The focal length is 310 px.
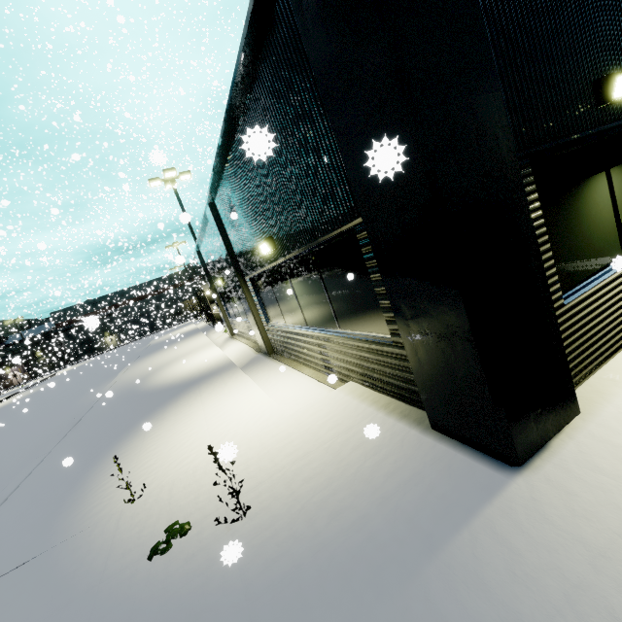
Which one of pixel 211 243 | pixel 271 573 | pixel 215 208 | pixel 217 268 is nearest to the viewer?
pixel 271 573

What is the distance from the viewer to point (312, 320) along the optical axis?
632cm

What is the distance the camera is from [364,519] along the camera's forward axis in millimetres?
2613

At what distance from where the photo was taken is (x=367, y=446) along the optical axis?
3518mm

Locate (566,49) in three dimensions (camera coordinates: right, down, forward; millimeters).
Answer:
(2588, -2657, 3154)

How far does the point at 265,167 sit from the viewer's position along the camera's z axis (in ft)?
16.9

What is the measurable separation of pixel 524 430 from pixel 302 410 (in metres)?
3.12

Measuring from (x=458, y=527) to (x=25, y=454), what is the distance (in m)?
12.6

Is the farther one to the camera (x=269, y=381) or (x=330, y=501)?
(x=269, y=381)

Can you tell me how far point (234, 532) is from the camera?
9.83 ft

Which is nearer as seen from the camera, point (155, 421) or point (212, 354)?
point (155, 421)

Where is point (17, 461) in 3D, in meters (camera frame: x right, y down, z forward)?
(-8.67, 4.43, 9.17)

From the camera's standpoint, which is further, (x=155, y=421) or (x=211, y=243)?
(x=211, y=243)

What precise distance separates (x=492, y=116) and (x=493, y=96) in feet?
0.51

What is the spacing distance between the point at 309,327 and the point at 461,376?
159 inches

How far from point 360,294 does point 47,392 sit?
32.4 m

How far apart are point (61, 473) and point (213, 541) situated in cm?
520

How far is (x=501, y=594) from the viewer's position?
1792mm

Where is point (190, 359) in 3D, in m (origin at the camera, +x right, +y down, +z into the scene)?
(-5.53, 2.20, 14.21)

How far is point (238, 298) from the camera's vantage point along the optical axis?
12867mm

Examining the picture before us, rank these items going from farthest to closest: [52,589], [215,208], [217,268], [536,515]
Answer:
[217,268]
[215,208]
[52,589]
[536,515]

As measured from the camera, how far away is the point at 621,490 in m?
2.11

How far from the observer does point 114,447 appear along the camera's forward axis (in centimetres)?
652
